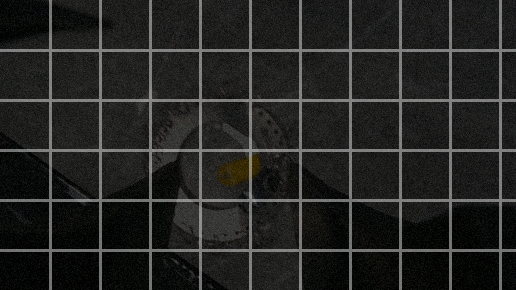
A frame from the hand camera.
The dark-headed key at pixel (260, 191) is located 12.3 centimeters from the end effector's fingertips.
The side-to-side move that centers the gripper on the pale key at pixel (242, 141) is 0.2 centimeters to the right.
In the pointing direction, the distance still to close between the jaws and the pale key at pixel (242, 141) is 8.9 centimeters.
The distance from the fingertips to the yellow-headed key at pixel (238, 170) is 11.6 centimeters.
